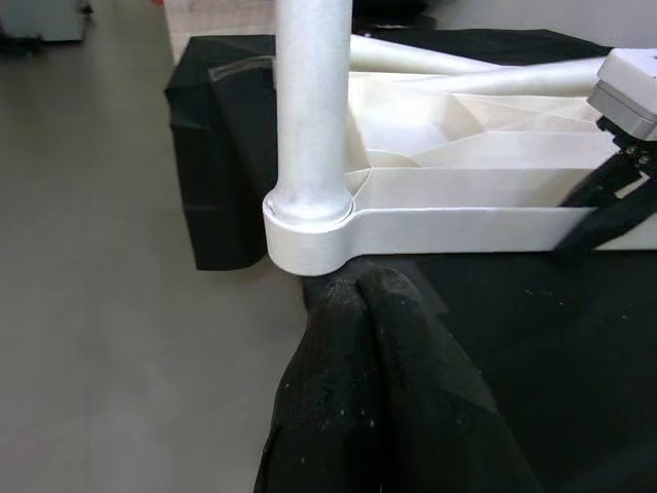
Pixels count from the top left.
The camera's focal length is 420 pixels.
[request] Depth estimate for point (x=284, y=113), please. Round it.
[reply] 0.21 meters
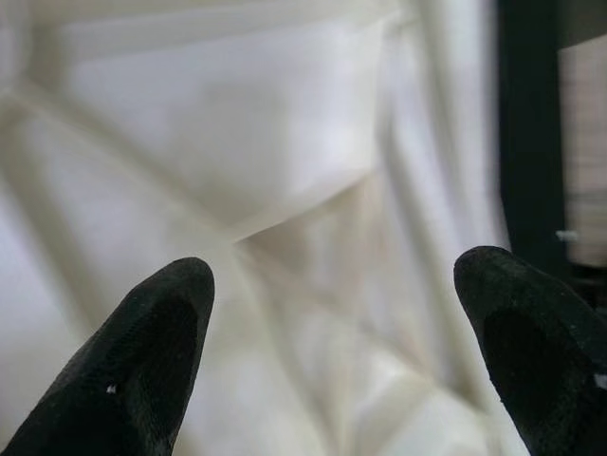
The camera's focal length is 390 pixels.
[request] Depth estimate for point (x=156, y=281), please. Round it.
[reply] 0.08 meters
